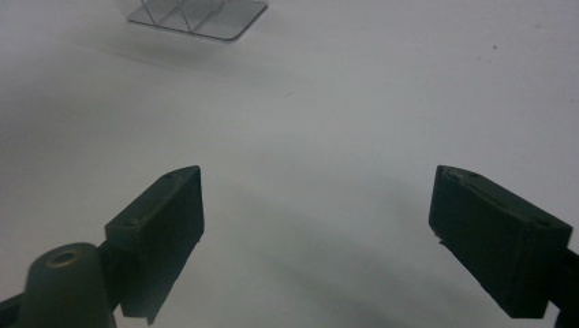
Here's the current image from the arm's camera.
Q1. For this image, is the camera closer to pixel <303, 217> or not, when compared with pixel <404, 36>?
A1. yep

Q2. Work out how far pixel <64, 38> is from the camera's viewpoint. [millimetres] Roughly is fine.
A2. 277 millimetres

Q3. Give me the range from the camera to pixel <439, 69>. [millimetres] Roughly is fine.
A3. 183 millimetres

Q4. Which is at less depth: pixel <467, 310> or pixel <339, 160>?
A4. pixel <467, 310>

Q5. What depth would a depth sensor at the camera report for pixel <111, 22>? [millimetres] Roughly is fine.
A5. 283 millimetres

